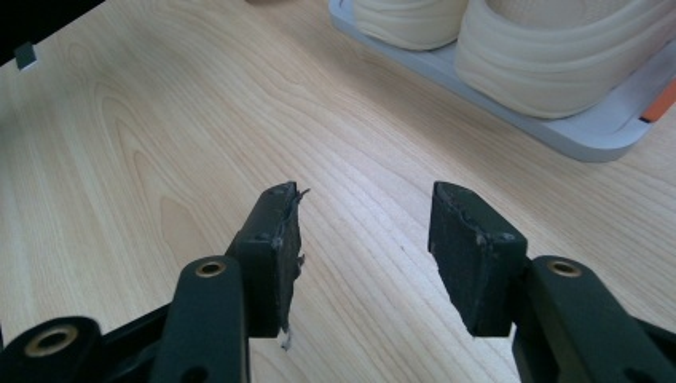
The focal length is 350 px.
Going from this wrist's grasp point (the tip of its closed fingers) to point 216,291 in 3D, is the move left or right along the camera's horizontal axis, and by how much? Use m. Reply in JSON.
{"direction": "left", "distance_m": 0.031}

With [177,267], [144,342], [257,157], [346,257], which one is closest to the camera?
[144,342]

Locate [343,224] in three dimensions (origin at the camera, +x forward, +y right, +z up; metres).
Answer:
(0.202, 0.004, -0.019)

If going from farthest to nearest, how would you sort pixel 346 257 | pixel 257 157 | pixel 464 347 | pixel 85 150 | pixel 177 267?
pixel 85 150 > pixel 257 157 > pixel 177 267 > pixel 346 257 > pixel 464 347

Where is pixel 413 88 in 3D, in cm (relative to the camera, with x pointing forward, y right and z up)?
(24.1, 5.3, 7.1)

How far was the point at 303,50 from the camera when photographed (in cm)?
28.7

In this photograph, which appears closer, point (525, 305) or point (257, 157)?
point (525, 305)

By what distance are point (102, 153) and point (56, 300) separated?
0.117 meters

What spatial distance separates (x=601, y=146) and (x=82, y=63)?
1.478 ft

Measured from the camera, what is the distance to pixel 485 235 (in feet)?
0.239

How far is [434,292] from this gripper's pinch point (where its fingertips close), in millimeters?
85

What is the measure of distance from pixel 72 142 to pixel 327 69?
0.748 feet

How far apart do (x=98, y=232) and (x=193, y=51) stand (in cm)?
18.0

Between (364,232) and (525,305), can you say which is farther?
(364,232)

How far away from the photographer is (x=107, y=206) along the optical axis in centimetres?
25.1

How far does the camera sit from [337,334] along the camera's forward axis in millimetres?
174

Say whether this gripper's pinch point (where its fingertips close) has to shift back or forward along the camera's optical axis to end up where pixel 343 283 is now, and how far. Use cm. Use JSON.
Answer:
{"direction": "forward", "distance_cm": 7.4}

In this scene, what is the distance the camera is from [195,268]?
69 mm

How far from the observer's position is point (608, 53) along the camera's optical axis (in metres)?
0.157

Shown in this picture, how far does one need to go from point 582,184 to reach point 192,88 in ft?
0.952

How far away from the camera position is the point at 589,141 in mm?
181

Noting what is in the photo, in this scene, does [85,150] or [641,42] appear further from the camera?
[85,150]

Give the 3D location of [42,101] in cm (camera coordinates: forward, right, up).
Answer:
(33.6, -28.8, 8.8)

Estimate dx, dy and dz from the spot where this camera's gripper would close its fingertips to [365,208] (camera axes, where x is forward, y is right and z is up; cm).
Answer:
(9.2, 0.8, -0.4)

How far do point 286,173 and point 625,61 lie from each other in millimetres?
191

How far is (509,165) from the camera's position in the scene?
19.8cm

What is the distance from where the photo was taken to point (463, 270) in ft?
0.270
